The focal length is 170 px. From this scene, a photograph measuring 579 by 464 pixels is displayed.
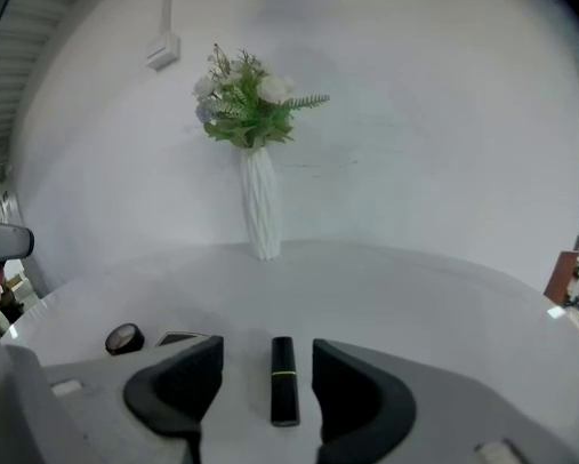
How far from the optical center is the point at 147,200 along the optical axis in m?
0.432

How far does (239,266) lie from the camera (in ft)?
1.060

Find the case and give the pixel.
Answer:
(179, 337)

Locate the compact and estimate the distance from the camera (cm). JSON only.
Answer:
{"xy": [123, 338], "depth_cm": 12.2}

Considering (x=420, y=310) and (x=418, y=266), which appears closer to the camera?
(x=420, y=310)

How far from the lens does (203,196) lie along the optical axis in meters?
0.417

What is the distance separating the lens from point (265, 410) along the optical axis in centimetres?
9.0

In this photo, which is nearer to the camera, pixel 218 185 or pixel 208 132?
pixel 208 132

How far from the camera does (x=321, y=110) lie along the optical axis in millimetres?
341

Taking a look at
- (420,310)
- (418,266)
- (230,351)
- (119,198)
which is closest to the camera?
(230,351)

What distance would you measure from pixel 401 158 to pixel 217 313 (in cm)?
47.1

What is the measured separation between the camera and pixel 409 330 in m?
0.156

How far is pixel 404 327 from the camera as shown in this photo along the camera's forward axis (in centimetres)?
16.2

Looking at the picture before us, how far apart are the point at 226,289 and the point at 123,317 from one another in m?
0.178

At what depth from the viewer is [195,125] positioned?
0.364 m

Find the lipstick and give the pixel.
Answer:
(284, 381)

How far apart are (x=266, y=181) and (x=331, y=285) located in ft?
0.666

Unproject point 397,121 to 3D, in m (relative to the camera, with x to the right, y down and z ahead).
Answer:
(0.243, -0.248, 0.330)

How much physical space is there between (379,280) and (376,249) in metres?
0.123

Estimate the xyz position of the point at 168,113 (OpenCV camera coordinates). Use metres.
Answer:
(-0.308, -0.328, 0.354)
